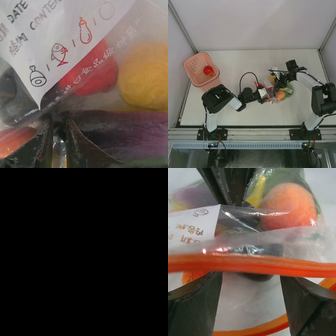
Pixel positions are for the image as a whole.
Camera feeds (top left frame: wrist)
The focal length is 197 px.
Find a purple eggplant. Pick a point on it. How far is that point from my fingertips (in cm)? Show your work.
Where the fingertips would meet: pixel (58, 122), depth ≈ 14.9 cm
Purple eggplant: pixel (150, 131), depth ≈ 16.1 cm
Ahead = object depth - fingertip depth = 16.1 - 14.9 = 1.2 cm
Right of the fingertips ≈ 7.5 cm
Down from the fingertips ≈ 0.8 cm
Total distance = sqrt(ahead^2 + right^2 + down^2) = sqrt(1.2^2 + 7.5^2 + 0.8^2) = 7.6 cm
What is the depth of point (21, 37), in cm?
11.6
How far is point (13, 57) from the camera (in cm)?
11.9
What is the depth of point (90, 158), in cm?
7.8
